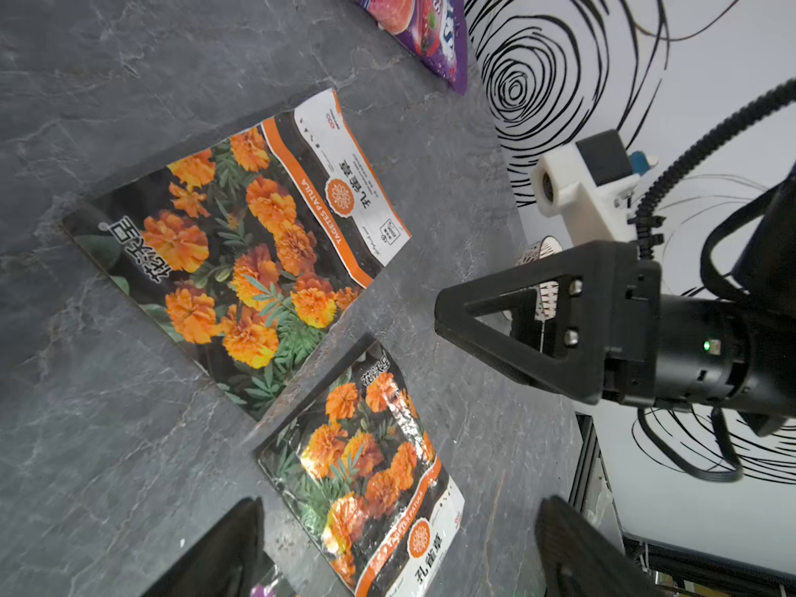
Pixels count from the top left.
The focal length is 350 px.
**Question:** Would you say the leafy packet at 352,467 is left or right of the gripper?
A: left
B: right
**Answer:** A

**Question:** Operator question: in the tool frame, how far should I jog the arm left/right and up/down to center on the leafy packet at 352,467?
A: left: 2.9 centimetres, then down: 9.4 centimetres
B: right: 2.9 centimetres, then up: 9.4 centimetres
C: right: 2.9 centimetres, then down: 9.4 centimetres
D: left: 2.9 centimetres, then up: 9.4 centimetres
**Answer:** A

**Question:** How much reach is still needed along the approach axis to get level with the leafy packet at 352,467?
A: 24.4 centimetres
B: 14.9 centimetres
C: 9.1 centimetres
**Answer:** C

